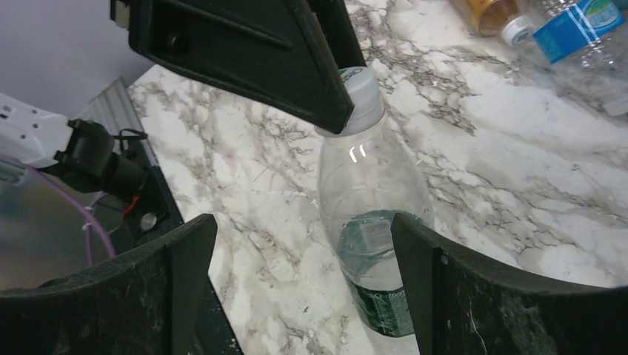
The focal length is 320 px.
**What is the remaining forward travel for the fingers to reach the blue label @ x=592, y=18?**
Close to 22.3 centimeters.

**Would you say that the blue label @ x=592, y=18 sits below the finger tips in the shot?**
No.

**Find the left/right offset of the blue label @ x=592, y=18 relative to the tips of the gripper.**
Around 26.8 centimeters to the right.

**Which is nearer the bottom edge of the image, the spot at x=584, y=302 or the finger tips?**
The spot at x=584, y=302 is closer to the bottom edge than the finger tips.

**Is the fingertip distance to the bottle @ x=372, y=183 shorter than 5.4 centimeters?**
Yes.

